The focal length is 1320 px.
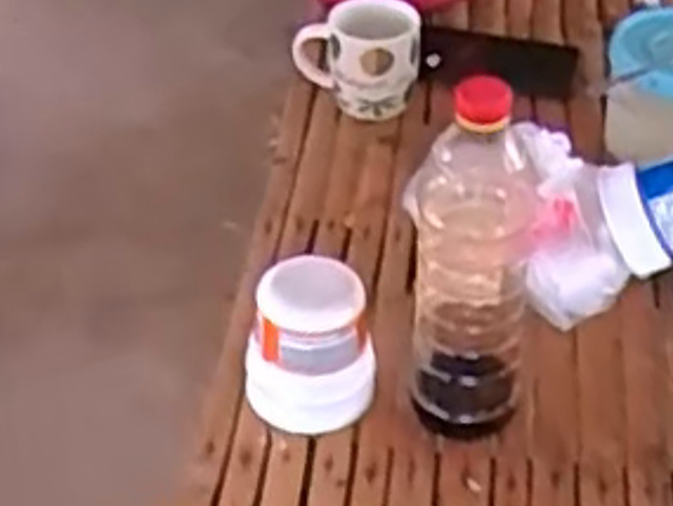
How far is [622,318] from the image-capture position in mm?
1047

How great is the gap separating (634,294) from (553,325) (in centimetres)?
7.5

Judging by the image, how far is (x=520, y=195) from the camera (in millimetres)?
848

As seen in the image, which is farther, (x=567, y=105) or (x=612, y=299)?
(x=567, y=105)

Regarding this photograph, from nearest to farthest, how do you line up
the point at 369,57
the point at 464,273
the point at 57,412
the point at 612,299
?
the point at 464,273
the point at 612,299
the point at 369,57
the point at 57,412

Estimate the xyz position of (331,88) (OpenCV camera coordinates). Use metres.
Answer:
(-0.005, -0.159, 1.279)

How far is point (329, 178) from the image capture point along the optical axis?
1.23 m

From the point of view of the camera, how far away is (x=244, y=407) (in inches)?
38.21

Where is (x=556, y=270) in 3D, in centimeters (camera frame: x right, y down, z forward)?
(17.1, 1.4, 103.2)

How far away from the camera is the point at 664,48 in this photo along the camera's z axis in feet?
3.74

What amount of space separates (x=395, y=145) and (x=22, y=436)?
3.669ft

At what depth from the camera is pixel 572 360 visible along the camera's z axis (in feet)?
3.31

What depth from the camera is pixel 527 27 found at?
4.775ft

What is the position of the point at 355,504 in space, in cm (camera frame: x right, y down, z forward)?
(1.3, 17.5, 92.1)

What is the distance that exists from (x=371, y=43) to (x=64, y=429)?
116.7cm

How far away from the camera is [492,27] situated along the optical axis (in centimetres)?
143.2

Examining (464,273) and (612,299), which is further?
(612,299)

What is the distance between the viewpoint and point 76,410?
7.164 feet

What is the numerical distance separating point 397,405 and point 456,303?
10.7cm

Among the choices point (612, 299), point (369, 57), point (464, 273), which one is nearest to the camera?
point (464, 273)

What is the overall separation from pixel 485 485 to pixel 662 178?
0.917 feet

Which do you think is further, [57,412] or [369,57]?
[57,412]

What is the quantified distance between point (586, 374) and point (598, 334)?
0.04 m
